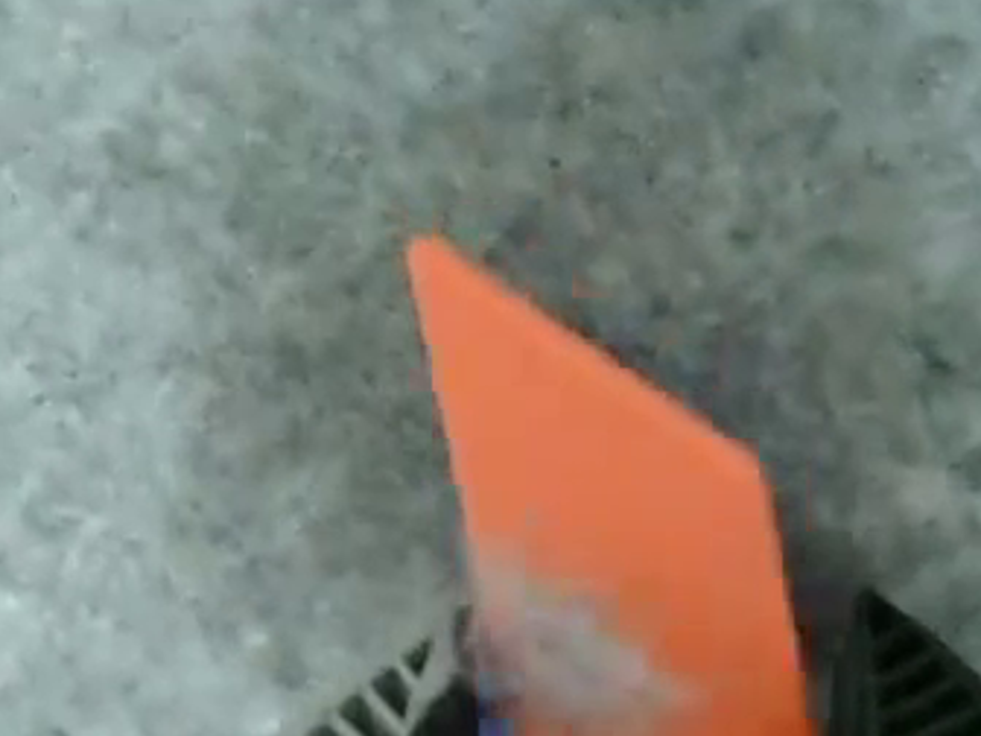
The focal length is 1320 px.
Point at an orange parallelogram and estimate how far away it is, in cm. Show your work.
Location: (602, 492)
Opposite edges: (492, 641), (784, 582)
Apparent size = √((784 - 492)² + (641 - 582)²) = 298 px
Actual size ≈ 2.5 cm
Distance = focal length × actual size / apparent size = 1320 × 2.5 / 298 = 11.1 cm
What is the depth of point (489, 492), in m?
0.107
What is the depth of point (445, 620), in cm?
11.6
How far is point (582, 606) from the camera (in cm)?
10.9
